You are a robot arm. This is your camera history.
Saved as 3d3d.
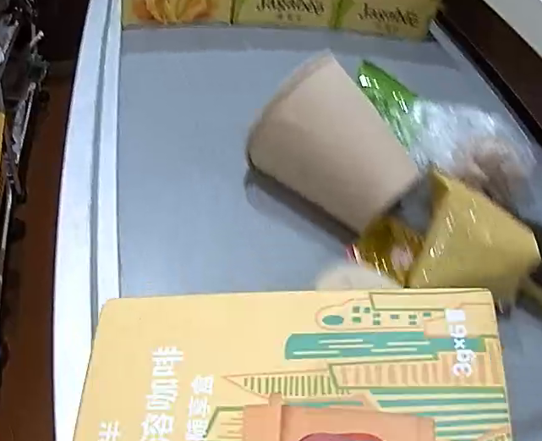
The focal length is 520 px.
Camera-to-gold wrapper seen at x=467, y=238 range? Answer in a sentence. It's about 26.3 centimetres away.
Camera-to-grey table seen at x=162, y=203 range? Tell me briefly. Approximately 30.6 centimetres.
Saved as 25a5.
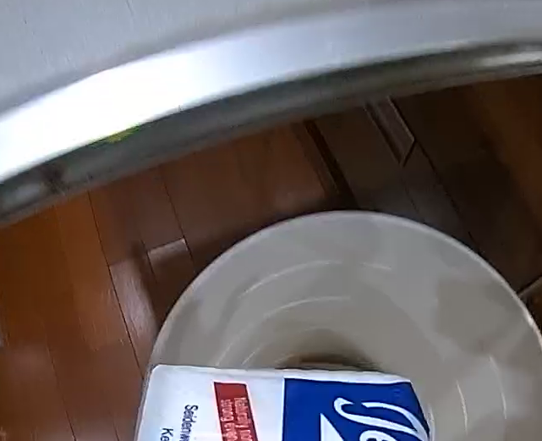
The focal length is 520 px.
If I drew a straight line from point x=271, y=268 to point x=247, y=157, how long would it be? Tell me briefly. About 61.4 centimetres apart.
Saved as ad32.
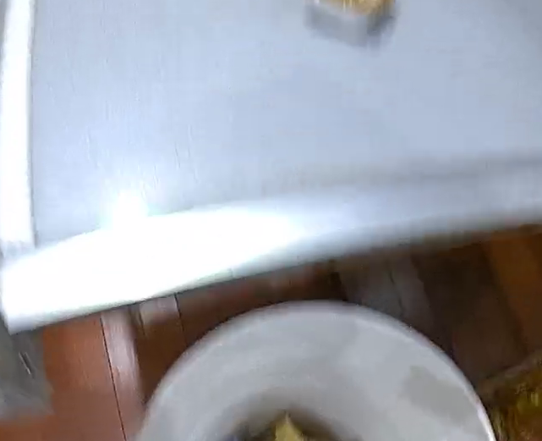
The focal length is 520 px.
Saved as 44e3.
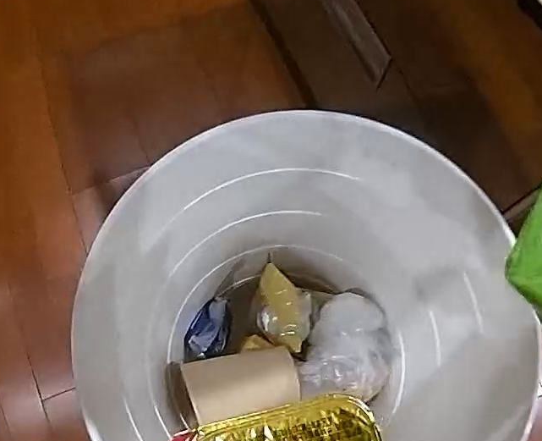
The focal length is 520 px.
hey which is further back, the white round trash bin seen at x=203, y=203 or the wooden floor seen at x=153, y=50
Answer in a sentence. The wooden floor lies farther out.
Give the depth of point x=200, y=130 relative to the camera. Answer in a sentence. I'd estimate 87.8 centimetres.
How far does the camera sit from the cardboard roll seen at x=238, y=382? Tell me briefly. Looks like 40.4 centimetres.
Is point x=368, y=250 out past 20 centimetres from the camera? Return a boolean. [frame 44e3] True
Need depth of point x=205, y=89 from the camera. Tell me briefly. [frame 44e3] Around 90.8 centimetres.
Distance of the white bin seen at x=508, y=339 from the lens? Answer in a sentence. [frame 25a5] The white bin seen at x=508, y=339 sits about 34.0 centimetres away.
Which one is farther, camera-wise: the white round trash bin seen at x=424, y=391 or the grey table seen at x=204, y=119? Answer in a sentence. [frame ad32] I'd go with the white round trash bin.
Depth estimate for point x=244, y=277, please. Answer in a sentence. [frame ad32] I'd say 15.0 centimetres.
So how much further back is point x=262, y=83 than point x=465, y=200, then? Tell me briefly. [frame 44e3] Approximately 59.9 centimetres.
